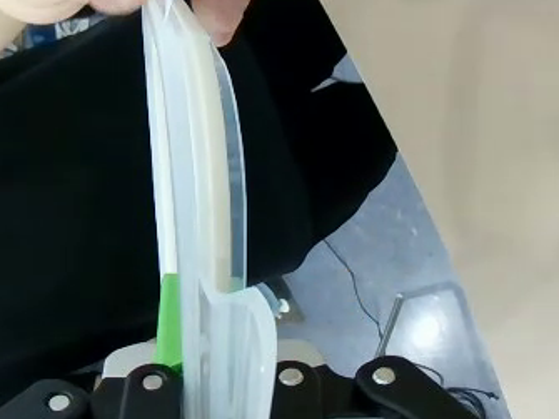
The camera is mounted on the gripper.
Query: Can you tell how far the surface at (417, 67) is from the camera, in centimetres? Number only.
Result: 46.3
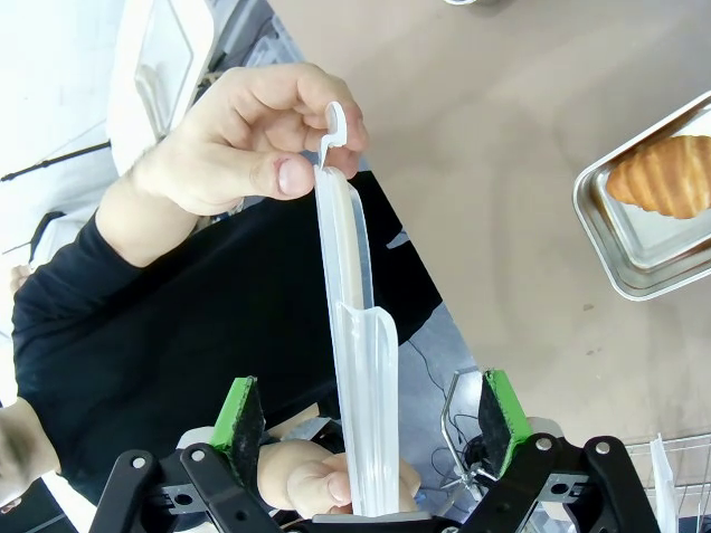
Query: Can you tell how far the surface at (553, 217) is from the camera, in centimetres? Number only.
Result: 38.1
